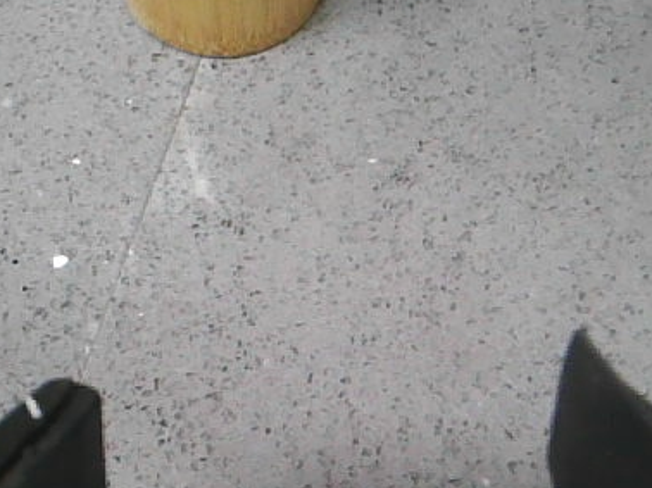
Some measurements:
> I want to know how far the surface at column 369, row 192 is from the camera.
29.8 centimetres
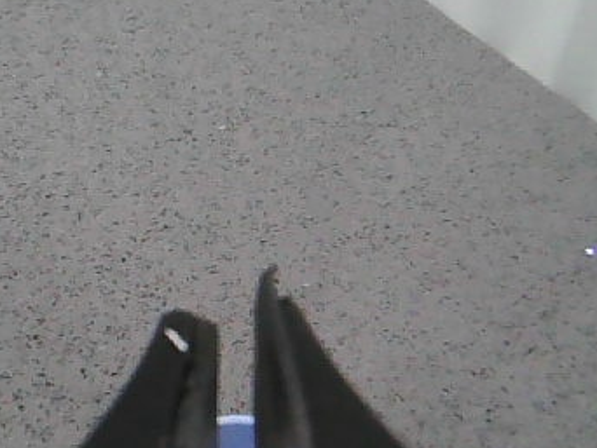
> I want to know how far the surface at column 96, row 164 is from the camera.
52.5 centimetres
